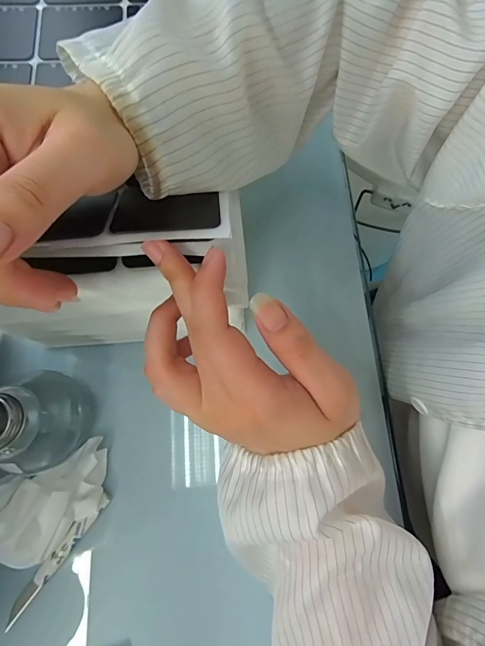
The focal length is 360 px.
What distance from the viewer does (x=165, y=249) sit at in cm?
17.6

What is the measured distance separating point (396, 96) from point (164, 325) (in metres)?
0.220

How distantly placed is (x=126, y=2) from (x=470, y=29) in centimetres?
23.3

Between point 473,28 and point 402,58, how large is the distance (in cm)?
4.0

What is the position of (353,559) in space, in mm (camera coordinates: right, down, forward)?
(63, 131, 209)

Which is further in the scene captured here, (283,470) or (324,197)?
(324,197)

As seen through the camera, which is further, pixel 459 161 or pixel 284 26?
pixel 459 161

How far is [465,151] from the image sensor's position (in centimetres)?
22.2

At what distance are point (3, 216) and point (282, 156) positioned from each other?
0.202 m

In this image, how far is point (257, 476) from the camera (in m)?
0.208

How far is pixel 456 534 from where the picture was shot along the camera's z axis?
25.2cm

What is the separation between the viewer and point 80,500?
311 mm

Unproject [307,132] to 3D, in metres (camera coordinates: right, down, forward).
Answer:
(0.054, -0.158, 0.283)

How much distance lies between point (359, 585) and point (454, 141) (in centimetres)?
28.4

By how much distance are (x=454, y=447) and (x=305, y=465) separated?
15.6cm

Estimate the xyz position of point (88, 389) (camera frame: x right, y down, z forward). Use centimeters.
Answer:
(-14.4, 6.0, 35.2)

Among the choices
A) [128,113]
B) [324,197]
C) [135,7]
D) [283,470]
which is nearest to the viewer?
[128,113]

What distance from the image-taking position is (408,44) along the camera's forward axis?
0.210 metres

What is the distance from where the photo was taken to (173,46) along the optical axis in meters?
0.166

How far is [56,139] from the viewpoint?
0.406 ft

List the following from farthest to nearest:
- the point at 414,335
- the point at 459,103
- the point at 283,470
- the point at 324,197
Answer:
the point at 324,197, the point at 414,335, the point at 459,103, the point at 283,470

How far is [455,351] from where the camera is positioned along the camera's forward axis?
27.2 cm

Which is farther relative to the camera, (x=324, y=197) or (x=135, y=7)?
(x=324, y=197)
